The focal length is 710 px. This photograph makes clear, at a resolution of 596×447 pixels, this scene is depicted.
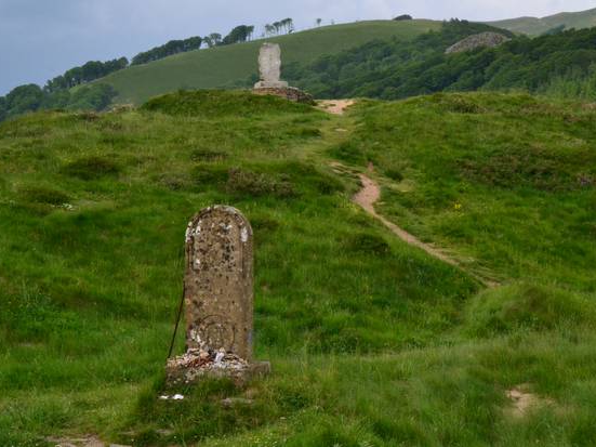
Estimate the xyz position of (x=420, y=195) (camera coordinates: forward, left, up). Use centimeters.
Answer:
(2450, -422, 97)

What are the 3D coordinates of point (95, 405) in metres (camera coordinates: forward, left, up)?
(9.53, 2.71, -2.43)

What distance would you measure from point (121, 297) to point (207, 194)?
21.5ft

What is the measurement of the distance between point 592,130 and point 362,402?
2867 cm

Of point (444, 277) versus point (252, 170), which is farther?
point (252, 170)

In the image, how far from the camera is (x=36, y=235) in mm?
17753

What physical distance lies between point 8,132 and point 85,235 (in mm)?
17875

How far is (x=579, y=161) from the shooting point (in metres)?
27.0

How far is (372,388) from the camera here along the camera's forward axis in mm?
9298

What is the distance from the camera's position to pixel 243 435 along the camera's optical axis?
779 centimetres

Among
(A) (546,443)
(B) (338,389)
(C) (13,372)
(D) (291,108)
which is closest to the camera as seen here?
(A) (546,443)

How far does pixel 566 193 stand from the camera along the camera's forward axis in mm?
24789

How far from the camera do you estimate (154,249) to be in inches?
694

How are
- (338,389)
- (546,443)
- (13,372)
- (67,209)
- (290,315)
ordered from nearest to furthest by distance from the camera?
(546,443) → (338,389) → (13,372) → (290,315) → (67,209)

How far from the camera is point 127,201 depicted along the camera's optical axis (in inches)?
801

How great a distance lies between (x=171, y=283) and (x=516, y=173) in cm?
1550

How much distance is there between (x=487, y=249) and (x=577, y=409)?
39.6 feet

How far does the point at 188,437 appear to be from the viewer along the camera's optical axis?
8119 mm

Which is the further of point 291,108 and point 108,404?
point 291,108

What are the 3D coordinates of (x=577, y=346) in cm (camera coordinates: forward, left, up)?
(1062, -418, -185)

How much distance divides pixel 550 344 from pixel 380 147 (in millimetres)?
19964

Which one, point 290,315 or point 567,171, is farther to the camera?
point 567,171

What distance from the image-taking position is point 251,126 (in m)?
33.5
